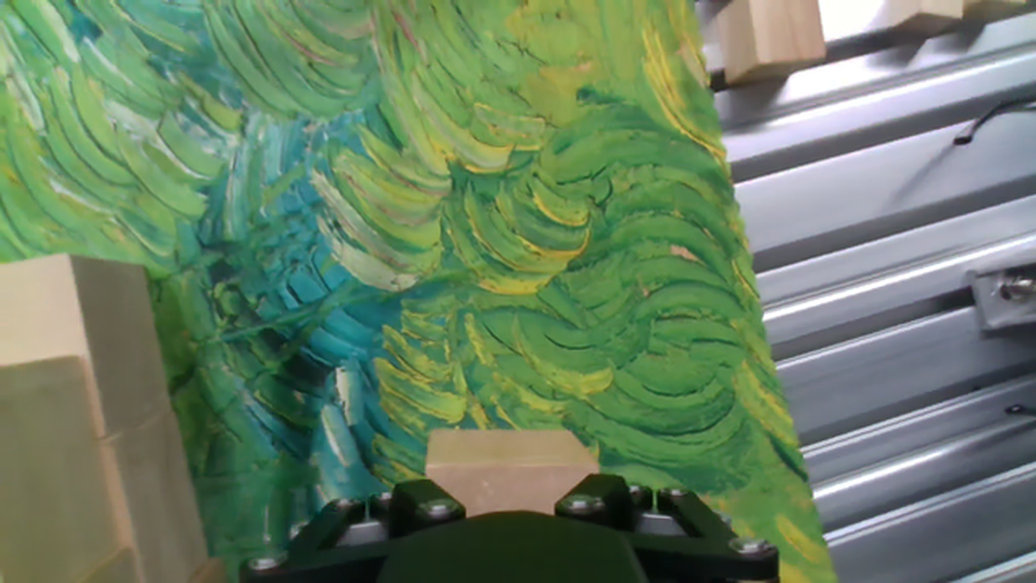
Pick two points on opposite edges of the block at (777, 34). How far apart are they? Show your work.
True size ≈ 3.9 cm
Opposite edges: (721, 44), (821, 27)
Size in the image = √((821 − 721)² + (44 − 27)²) = 101 px
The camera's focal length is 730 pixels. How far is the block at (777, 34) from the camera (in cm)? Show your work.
Distance = focal length × true size ÷ size in the image = 730 × 3.9 ÷ 101 = 28.2 cm
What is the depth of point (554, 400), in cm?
30.2
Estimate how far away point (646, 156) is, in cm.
30.9
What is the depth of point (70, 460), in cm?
21.0
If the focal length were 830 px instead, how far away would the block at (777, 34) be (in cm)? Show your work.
Distance = focal length × true size ÷ size in the image = 830 × 3.9 ÷ 101 = 32.0 cm
